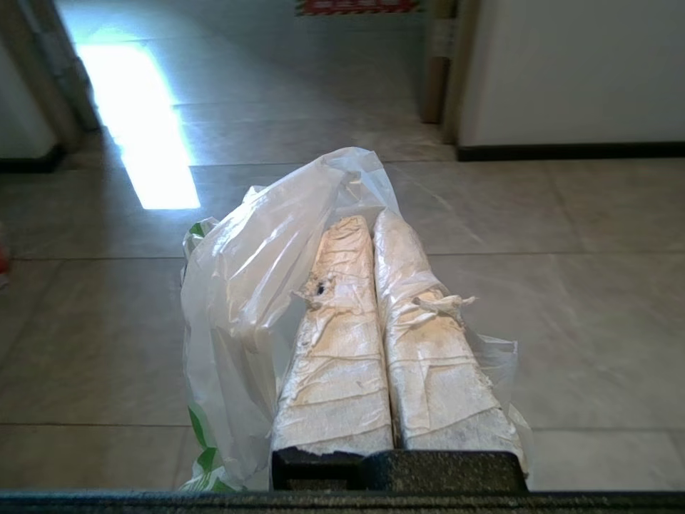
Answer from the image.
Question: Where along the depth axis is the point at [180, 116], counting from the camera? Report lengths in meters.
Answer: 1.567 meters

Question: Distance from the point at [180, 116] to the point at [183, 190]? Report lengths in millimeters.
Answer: 432 millimeters

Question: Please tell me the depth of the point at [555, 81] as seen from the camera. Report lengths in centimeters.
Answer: 116.8 centimeters

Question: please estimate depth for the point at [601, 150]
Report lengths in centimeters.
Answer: 130.9 centimeters

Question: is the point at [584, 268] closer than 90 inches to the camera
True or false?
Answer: true

